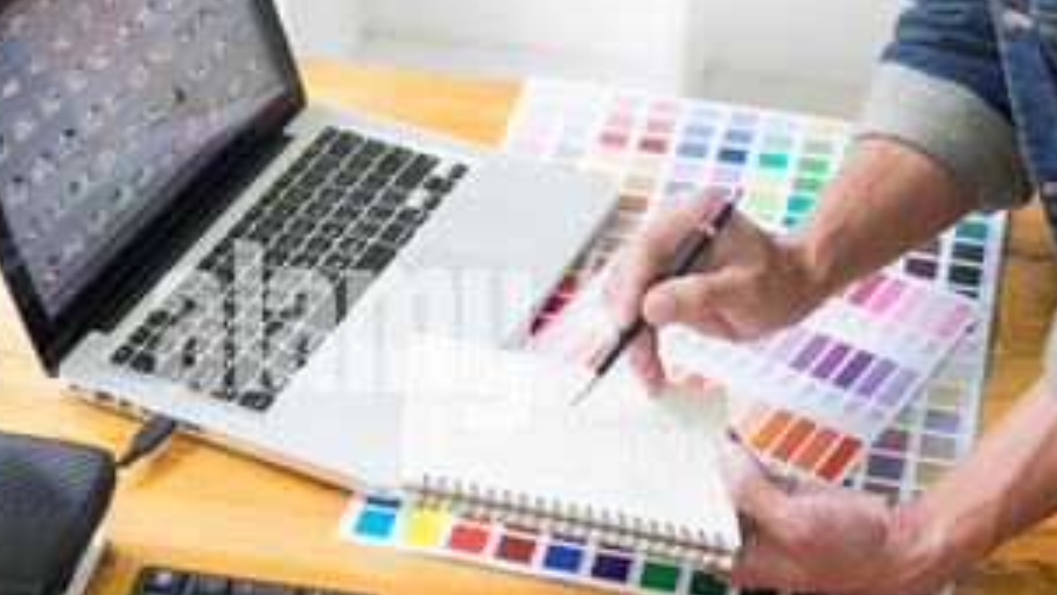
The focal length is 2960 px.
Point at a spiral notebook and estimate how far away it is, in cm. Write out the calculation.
Pixel: (568, 449)
Edge pixels: (407, 400), (729, 502)
Span in pixels = √((729 − 407)² + (502 − 400)²) = 338 px
Physical span ≈ 18.1 cm
Distance = focal length × physical span ÷ span in pixels = 2960 × 18.1 ÷ 338 = 158.5 cm
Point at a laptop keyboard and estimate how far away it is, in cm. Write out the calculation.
Pixel: (292, 267)
Edge pixels: (162, 379), (418, 152)
Span in pixels = √((418 − 162)² + (379 − 152)²) = 342 px
Physical span ≈ 20.2 cm
Distance = focal length × physical span ÷ span in pixels = 2960 × 20.2 ÷ 342 = 174.8 cm
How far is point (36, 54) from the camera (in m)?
1.63
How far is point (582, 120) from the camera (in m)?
1.95
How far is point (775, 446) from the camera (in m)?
1.66
